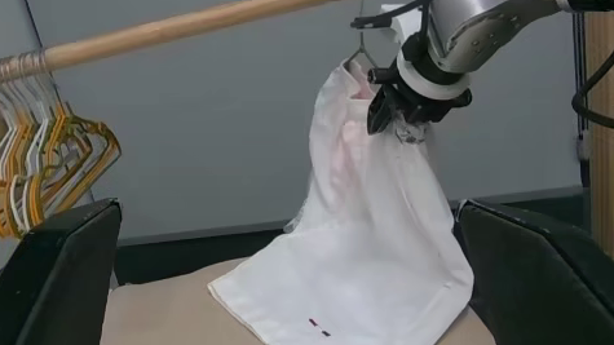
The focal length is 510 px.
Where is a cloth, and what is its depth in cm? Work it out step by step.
Pixel: (352, 293)
Endpoints: (264, 341), (427, 159)
Size in pixels = √((427 − 264)² + (341 − 159)²) = 244 px
Physical size ≈ 24.3 cm
Depth = focal length × physical size ÷ size in pixels = 510 × 24.3 ÷ 244 = 50.8 cm
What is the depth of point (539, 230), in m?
0.079
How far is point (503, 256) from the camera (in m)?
0.088
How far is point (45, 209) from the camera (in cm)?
58.2
